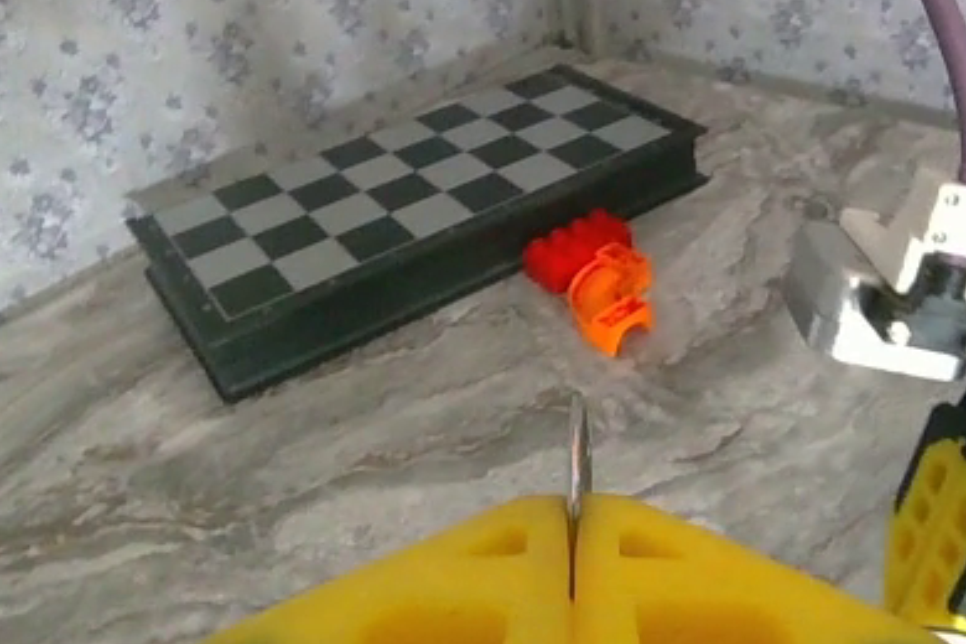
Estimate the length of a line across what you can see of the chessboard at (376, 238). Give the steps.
Real span ≈ 36.0 cm
Opposite edges: (172, 314), (692, 121)
Span in the image = √((692 − 172)² + (314 − 121)²) = 555 px
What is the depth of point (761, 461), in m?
0.456
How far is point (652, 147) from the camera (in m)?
0.660
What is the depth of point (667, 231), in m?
0.639
